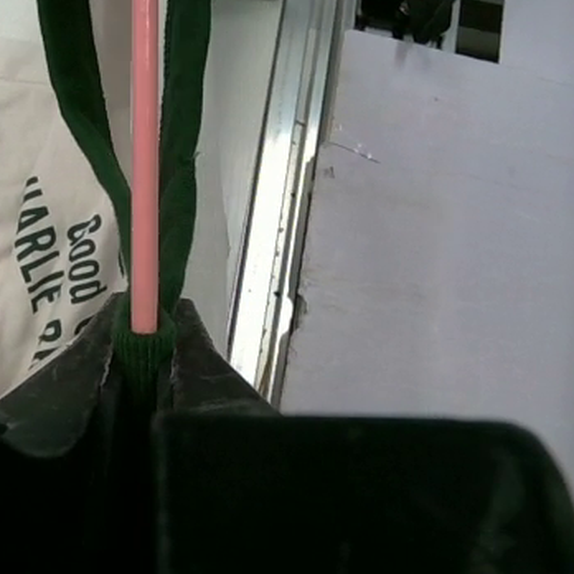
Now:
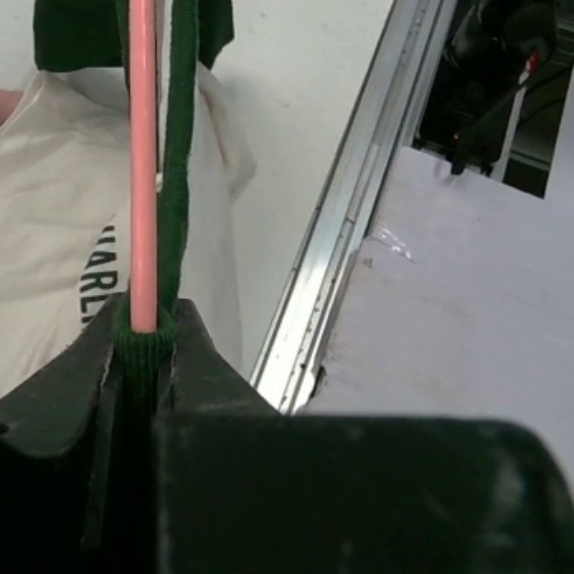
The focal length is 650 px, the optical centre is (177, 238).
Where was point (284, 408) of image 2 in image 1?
[266, 342]
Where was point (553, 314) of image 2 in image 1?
[521, 189]
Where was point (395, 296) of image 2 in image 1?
[361, 202]
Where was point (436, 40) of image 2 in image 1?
out of view
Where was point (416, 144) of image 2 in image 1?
[359, 23]
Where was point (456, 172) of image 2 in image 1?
[405, 50]
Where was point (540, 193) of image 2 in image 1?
[494, 58]
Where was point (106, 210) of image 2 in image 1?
[23, 161]
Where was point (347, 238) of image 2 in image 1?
[300, 144]
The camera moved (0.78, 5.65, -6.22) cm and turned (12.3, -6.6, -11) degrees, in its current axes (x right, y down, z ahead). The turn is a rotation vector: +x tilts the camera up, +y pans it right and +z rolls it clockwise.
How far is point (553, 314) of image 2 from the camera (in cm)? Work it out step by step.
Same point in image 1: (521, 189)
Lens distortion: small
Without the rotation = (521, 189) rotated by (-12.3, 6.6, 11) degrees = (620, 411)
Parallax in y = 411 - 314 = 97 px
Pixels from centre = 411 - 238 = 173 px
Depth = (focal length · move down - pixels from centre · move ahead) / parallax = (650 · 5.65 - 173 · (-6.22)) / 97 = (3672.5 - (-1076.06)) / 97 = 4748.56 / 97 = 49.0 cm
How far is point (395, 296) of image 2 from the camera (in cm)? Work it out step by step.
Same point in image 1: (361, 202)
Lens distortion: small
Without the rotation = (361, 202) rotated by (-12.3, 6.6, 11) degrees = (439, 389)
Parallax in y = 389 - 296 = 93 px
Pixels from centre = 389 - 238 = 151 px
Depth = (focal length · move down - pixels from centre · move ahead) / parallax = (650 · 5.65 - 151 · (-6.22)) / 93 = (3672.5 - (-939.22)) / 93 = 4611.72 / 93 = 49.6 cm
